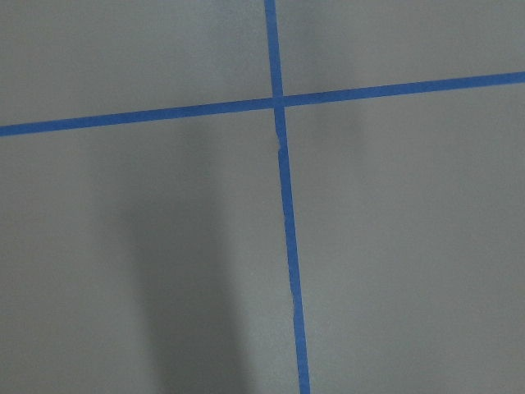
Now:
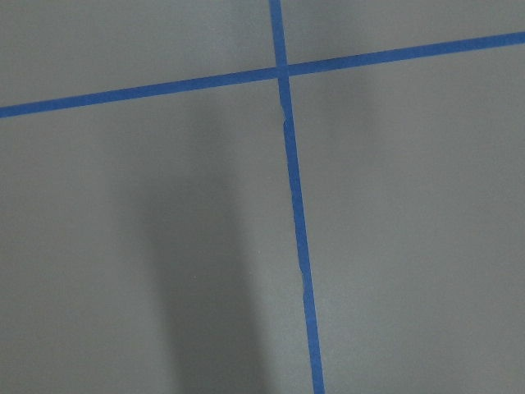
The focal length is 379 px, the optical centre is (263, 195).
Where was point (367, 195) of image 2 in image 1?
[356, 221]
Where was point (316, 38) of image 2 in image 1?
[310, 72]
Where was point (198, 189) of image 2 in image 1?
[194, 210]
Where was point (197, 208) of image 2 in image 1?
[193, 228]
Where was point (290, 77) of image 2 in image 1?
[286, 108]
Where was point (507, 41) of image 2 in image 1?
[486, 82]
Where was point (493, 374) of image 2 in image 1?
[470, 392]
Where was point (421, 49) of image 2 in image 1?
[408, 86]
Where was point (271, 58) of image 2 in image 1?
[268, 89]
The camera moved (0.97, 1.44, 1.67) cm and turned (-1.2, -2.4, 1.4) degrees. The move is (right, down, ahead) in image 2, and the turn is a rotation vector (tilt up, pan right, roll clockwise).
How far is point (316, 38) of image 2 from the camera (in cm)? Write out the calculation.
Same point in image 1: (310, 72)
Lens distortion: small
Corrected for the turn = (310, 72) rotated by (1.2, 2.4, -1.4) degrees = (323, 61)
Disparity in y = 61 - 38 = 23 px
Pixels from centre = 61 - 195 = -134 px
Depth = (focal length * move down - pixels from centre * move ahead) / disparity = (379 * 1.44 - (-134) * 1.67) / 23 = (545.76 - (-223.78)) / 23 = 769.54 / 23 = 33.5 cm
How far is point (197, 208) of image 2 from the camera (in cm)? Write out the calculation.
Same point in image 1: (193, 228)
Lens distortion: small
Corrected for the turn = (193, 228) rotated by (1.2, 2.4, -1.4) degrees = (210, 221)
Disparity in x = 210 - 197 = 13 px
Pixels from centre = 210 - 263 = -53 px
Depth = (focal length * move right - pixels from centre * move ahead) / disparity = (379 * 0.97 - (-53) * 1.67) / 13 = (367.63 - (-88.51)) / 13 = 456.14 / 13 = 35.1 cm
